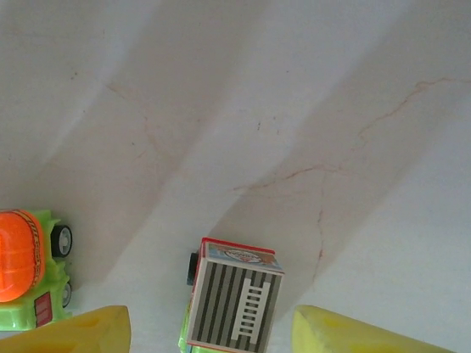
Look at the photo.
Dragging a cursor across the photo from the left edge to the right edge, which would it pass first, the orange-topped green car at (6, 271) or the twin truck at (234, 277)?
the orange-topped green car

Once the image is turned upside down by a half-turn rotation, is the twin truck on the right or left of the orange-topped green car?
left

